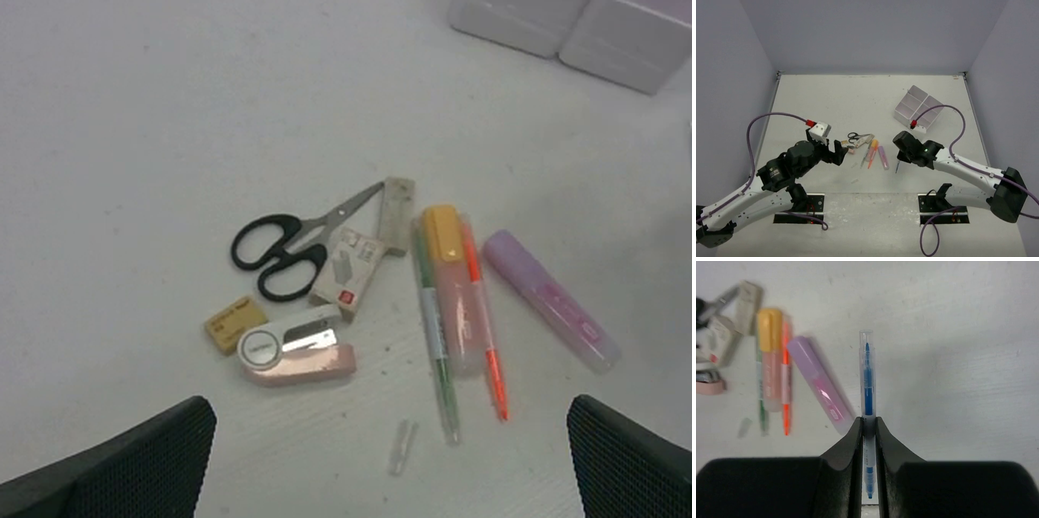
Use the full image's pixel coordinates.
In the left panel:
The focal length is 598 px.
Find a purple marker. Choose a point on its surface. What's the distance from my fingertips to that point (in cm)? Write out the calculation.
Where the fingertips would meet: pixel (382, 436), depth ≈ 14.8 cm
Purple marker: pixel (549, 298), depth ≈ 39.6 cm
Ahead = object depth − fingertip depth = 39.6 − 14.8 = 24.8 cm
Right of the fingertips ≈ 9.7 cm
Down from the fingertips ≈ -5.0 cm
Distance = √(ahead² + right² + down²) = √(24.8² + 9.7² + (-5.0)²) = 27.1 cm
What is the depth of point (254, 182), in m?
0.397
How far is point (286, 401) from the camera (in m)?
0.358
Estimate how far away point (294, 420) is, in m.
0.355
